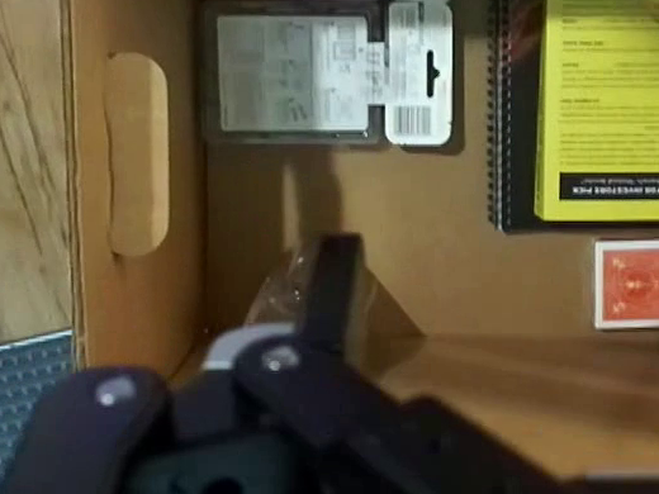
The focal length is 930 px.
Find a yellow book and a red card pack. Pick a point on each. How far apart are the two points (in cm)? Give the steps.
Yellow book: at (645, 104), depth ≈ 63.4 cm
Red card pack: at (657, 284), depth ≈ 67.5 cm
Offset across the image ≈ 12.9 cm
Depth offset = 67.5 - 63.4 = 4.1 cm
Total distance = sqrt(offset across the image^2 + depth offset^2) = sqrt(12.9^2 + 4.1^2) = 13.5 cm
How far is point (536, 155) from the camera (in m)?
0.656
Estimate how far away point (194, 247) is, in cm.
62.1
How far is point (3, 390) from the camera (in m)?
1.538
